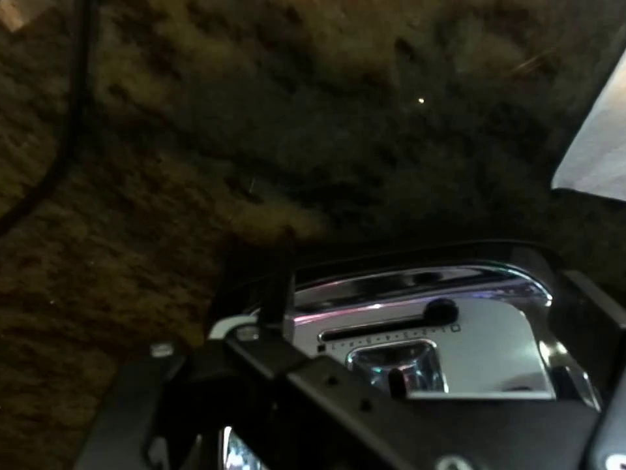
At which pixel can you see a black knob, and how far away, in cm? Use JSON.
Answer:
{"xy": [441, 313], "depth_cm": 18.8}

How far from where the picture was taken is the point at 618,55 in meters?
0.18

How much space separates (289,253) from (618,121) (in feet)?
0.51

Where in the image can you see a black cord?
[72, 130]

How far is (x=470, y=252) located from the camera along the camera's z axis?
0.651 feet

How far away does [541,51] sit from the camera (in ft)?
0.58

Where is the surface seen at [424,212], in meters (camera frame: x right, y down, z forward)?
(0.052, -0.011, 0.224)

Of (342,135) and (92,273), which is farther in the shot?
(92,273)

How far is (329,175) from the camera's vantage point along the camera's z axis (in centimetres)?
21.1

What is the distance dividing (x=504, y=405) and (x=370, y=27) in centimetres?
13.5

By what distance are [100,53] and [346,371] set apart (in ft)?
0.49

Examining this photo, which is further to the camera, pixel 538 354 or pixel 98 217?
pixel 98 217

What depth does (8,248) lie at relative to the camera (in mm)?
233

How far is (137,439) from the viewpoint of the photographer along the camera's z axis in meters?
0.08

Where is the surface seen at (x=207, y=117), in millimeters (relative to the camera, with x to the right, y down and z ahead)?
(-42, -47, 193)

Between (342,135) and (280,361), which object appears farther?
(342,135)

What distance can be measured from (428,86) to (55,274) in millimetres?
199

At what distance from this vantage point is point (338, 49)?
17.7 centimetres

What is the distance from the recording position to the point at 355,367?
18.3 centimetres

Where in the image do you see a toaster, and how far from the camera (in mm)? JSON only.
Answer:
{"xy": [490, 346], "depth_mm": 178}
